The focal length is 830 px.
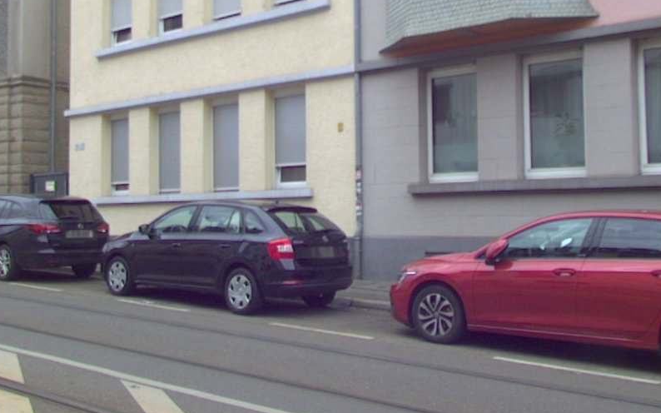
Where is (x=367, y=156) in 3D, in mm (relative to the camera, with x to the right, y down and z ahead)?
(624, -842, 14169)

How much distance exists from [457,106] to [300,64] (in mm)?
3051

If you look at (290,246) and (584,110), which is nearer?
(290,246)

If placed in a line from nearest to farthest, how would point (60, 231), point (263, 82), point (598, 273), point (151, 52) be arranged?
1. point (598, 273)
2. point (60, 231)
3. point (263, 82)
4. point (151, 52)

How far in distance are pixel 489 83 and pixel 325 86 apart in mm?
3185

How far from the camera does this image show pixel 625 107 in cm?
1153

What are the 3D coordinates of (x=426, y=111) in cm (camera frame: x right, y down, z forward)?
(157, -152, 1369)

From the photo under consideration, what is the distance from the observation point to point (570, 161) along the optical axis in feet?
40.4

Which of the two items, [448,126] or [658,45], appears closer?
[658,45]

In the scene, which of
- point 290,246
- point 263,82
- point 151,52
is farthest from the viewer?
point 151,52

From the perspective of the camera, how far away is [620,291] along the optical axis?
778 cm

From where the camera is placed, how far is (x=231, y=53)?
16.2 metres

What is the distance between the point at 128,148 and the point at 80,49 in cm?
304

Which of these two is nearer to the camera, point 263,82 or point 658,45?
point 658,45

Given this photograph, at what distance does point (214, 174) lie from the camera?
16.8 meters

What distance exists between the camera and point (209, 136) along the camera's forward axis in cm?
1675

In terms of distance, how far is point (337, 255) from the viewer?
10.9 meters

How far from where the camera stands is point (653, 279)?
757cm

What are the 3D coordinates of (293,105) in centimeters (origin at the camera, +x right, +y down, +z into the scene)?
(-70, -186, 1553)

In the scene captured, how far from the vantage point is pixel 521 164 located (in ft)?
41.2

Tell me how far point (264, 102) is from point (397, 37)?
3.43 meters

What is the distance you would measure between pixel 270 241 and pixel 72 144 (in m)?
14.2

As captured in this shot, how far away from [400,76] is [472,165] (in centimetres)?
186
